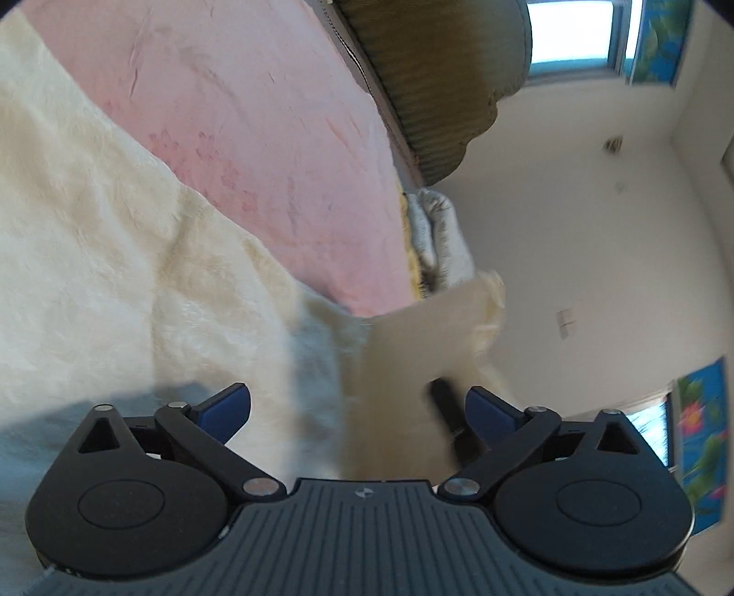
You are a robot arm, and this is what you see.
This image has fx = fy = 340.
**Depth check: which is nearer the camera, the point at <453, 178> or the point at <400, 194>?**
the point at <400, 194>

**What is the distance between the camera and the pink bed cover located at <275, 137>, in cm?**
25.5 cm

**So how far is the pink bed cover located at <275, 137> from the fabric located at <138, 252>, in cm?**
18.7 cm

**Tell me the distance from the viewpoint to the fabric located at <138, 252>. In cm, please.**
11.3 cm

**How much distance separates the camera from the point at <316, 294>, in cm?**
26.4 cm

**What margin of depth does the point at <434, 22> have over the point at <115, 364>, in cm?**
90.6 cm

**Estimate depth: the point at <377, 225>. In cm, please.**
50.9 cm

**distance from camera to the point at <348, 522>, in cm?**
5.2 cm

